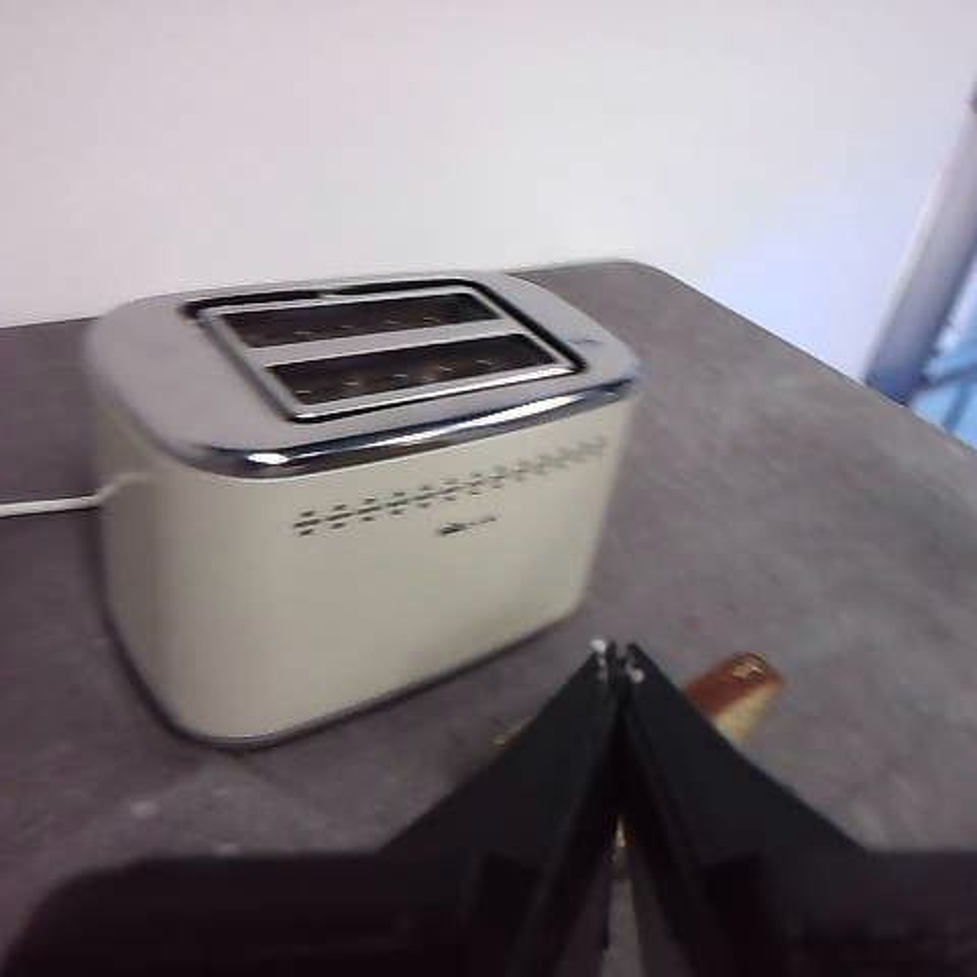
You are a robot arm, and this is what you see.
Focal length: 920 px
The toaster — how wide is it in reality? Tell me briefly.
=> 25.1 cm or so.
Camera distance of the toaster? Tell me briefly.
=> 38.0 cm from the camera.
